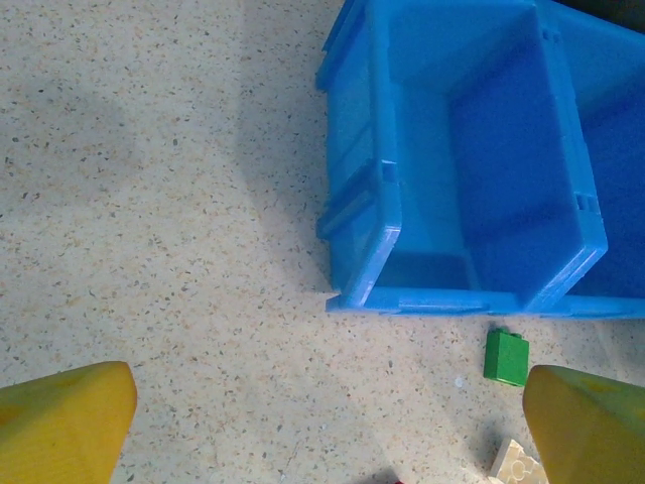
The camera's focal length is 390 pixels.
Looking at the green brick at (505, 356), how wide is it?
0.036 m
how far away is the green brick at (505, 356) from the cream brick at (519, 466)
0.083 m
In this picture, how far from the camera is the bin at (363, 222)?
0.228 m
